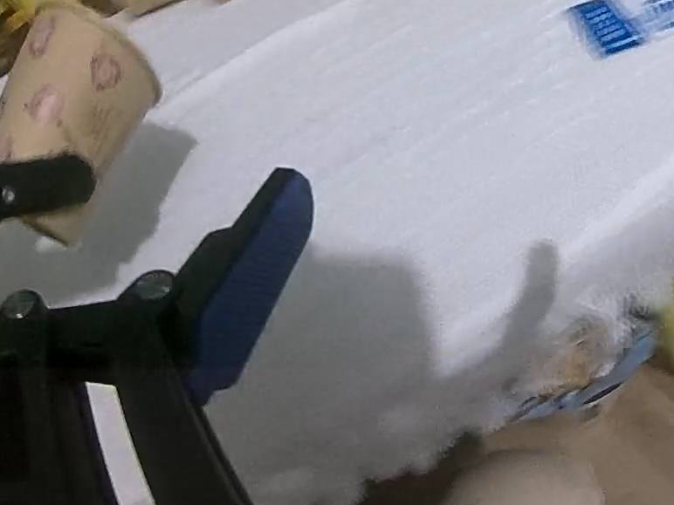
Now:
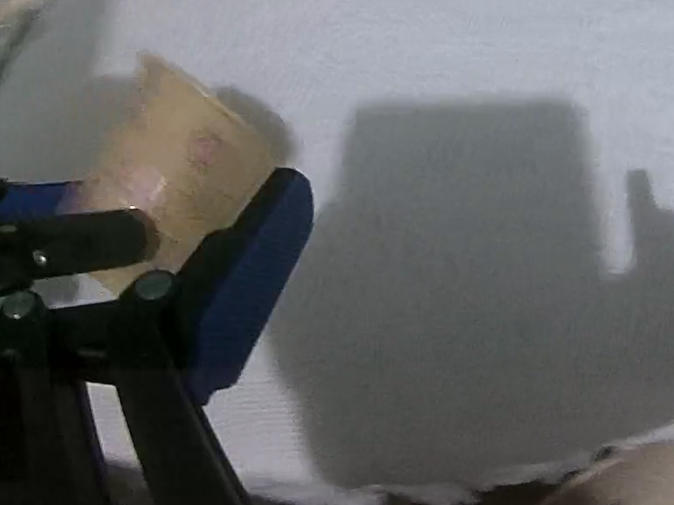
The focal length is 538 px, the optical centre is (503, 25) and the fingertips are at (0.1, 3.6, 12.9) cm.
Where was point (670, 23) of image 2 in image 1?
[320, 137]
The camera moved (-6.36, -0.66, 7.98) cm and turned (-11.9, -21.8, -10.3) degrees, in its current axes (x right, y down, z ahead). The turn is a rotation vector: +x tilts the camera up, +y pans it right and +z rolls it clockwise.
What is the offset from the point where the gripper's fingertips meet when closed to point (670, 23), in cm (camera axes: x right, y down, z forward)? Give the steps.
Same point in image 1: (320, 137)
Lens distortion: too large to triangulate
Depth by eye ≈ 22.1 cm
Right of the camera ≈ 7.1 cm
Down from the camera ≈ -0.1 cm
Offset = (right, down, depth) − fingertips = (7.1, -0.1, 22.1) − (0.1, 3.6, 12.9) = (7.0, -3.7, 9.2) cm
Is that point where the fingertips would close? no
